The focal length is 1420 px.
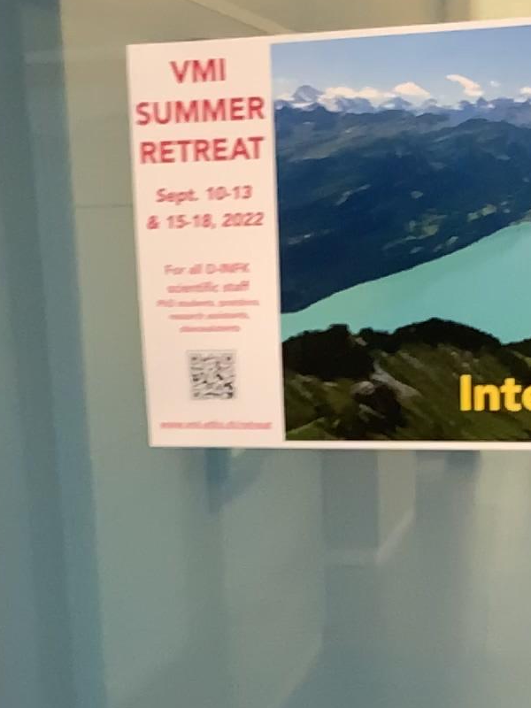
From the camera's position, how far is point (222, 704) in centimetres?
385

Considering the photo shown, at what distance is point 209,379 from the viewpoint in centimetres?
108

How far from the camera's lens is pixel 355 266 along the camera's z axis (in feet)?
3.42

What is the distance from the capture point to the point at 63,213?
291 centimetres

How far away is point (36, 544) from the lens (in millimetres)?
3044

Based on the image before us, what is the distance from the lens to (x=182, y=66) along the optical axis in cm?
107

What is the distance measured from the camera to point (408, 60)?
102cm

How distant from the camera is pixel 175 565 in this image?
349 cm

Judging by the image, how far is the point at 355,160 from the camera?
1.03 metres
